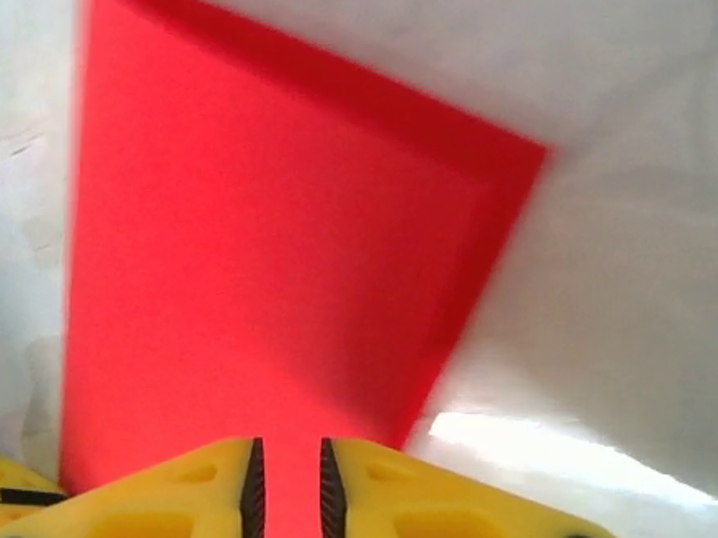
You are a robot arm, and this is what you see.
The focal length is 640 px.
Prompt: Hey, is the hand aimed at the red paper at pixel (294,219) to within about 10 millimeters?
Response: nope

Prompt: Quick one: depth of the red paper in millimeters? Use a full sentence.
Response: Relative to the camera, the red paper sits at a depth of 114 millimeters.

